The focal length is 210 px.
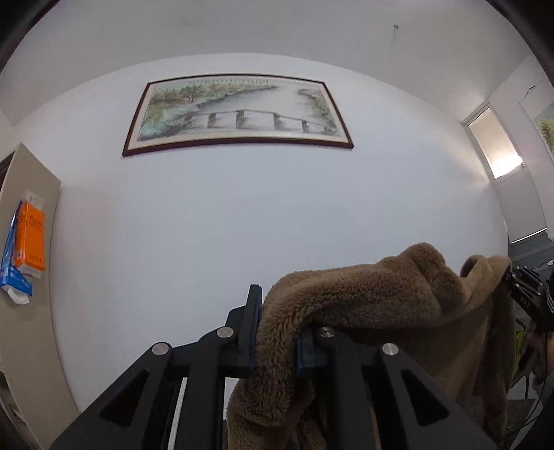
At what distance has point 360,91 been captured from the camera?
1.180m

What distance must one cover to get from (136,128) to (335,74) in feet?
4.479

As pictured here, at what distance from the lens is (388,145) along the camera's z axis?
1.051 meters

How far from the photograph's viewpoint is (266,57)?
115.0cm

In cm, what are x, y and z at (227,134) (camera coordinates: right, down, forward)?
(-22.5, -46.1, 90.0)

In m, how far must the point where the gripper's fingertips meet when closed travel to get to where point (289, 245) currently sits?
0.674

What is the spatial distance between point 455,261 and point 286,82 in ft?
4.850

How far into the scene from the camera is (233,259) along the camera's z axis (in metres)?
0.756

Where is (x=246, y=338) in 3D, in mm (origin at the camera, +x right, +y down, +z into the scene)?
(-11, 41, 76)

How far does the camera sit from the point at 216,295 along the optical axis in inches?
28.00

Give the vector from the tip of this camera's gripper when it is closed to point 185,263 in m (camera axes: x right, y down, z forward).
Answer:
(-0.328, 0.075, 0.593)

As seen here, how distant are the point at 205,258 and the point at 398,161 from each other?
1116 millimetres

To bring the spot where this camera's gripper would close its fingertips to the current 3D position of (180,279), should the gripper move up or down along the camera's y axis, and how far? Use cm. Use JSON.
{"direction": "down", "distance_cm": 13.2}

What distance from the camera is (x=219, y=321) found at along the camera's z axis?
688 millimetres

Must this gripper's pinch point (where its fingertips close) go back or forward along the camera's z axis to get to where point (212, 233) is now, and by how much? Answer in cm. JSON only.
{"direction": "forward", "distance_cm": 64.0}

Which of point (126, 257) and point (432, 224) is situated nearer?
point (126, 257)

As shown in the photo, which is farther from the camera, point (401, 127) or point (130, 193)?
point (401, 127)

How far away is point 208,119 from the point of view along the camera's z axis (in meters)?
0.912

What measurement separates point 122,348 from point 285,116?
1305mm

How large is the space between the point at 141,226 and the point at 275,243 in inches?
21.49

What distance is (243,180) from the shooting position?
2.782 ft

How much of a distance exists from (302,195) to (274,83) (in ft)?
2.566

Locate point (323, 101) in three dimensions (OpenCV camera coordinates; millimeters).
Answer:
(285, -784, 1065)

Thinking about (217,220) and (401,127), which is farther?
(401,127)

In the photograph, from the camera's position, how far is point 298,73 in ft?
3.701
